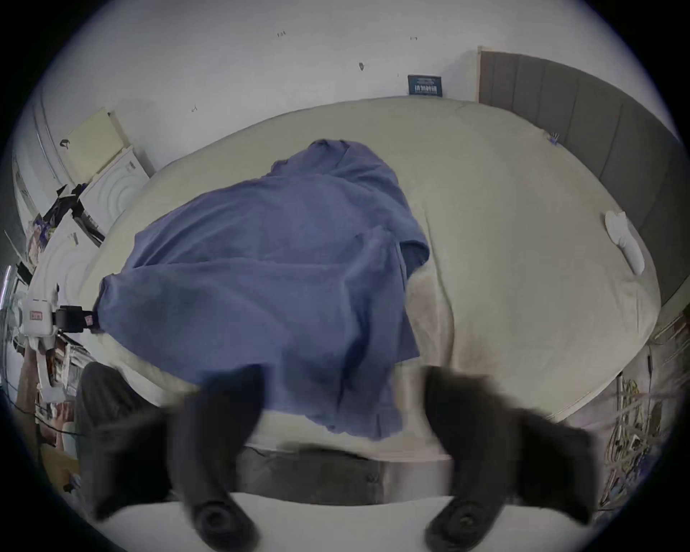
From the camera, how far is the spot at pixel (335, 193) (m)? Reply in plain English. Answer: By my estimate, the spot at pixel (335, 193) is 0.287 m from the camera.
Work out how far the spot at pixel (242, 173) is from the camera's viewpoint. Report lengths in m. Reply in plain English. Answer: The distance from the camera to the spot at pixel (242, 173) is 0.382 m.
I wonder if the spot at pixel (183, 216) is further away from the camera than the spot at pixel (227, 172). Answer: no
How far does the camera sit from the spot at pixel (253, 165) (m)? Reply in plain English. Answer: From the lens, the spot at pixel (253, 165) is about 0.396 m away.
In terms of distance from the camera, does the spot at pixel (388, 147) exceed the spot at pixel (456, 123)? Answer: no
